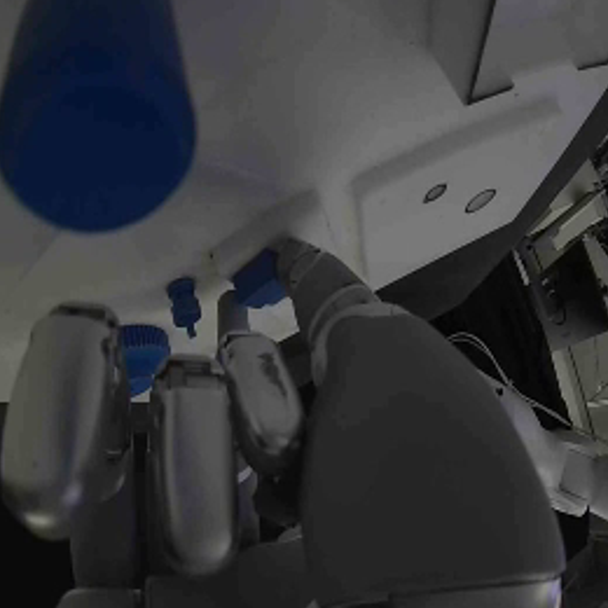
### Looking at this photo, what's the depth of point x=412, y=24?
7.5 centimetres

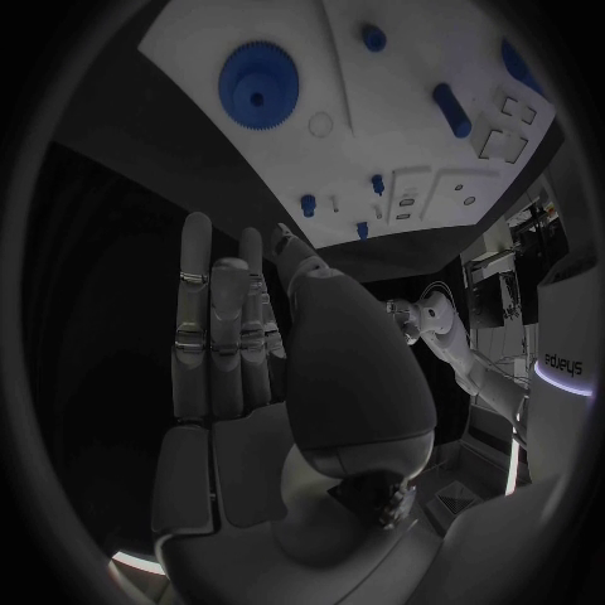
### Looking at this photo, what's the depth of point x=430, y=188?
18.2 centimetres

